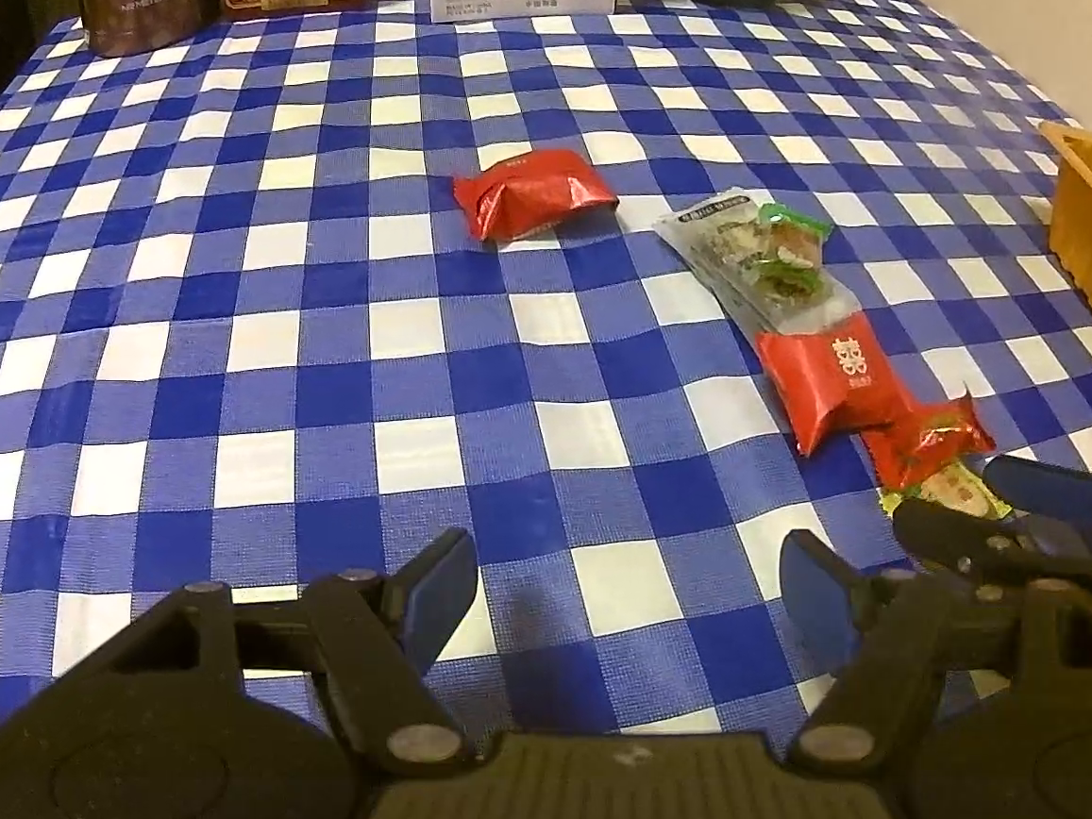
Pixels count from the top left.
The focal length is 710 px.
> In a frame centered on the small red packet at <924, 440> with image x pointing right, is the x coordinate of the red pillow packet at <526, 192> positive or negative?
negative
> To approach the small red packet at <924, 440> from the side facing the red pillow packet at <526, 192>, do I come in from the left or right, in the camera view?
left
